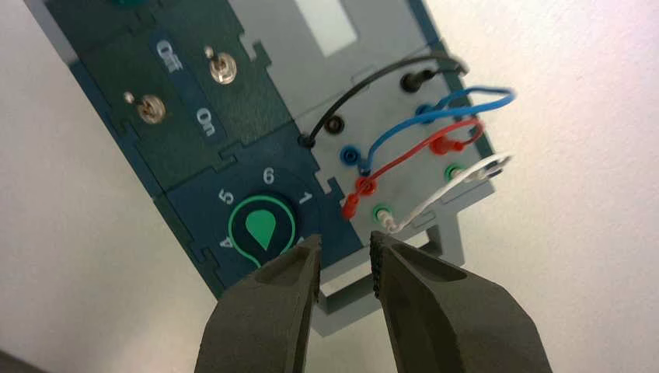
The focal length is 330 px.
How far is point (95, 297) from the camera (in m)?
0.322
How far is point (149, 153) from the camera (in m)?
0.218
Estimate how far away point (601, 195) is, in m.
0.325
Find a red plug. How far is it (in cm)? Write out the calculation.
Position in the image: (444, 145)
Edges: (430, 148), (460, 142)
Apparent size = sqrt((460 - 430)**2 + (148 - 142)**2) = 31 px
Real size ~ 2.1 cm
Depth = focal length * real size / apparent size = 330 * 2.1 / 31 = 22.4 cm
